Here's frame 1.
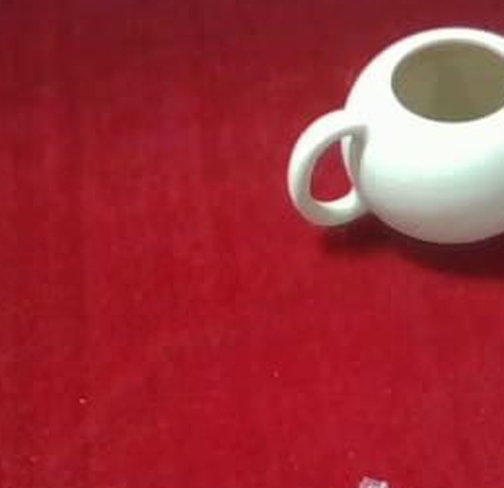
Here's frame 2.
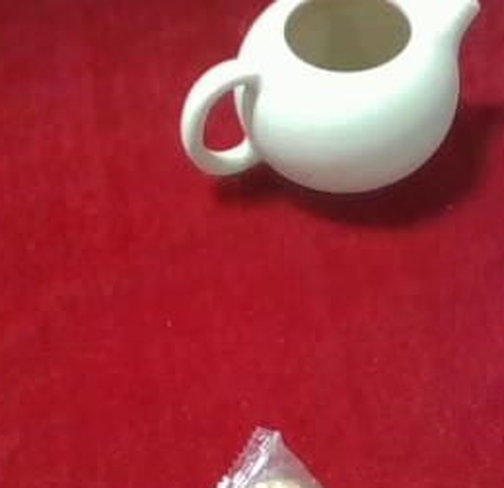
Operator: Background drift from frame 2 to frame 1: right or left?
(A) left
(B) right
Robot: (B) right
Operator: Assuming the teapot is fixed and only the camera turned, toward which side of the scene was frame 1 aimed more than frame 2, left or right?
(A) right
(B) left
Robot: (B) left
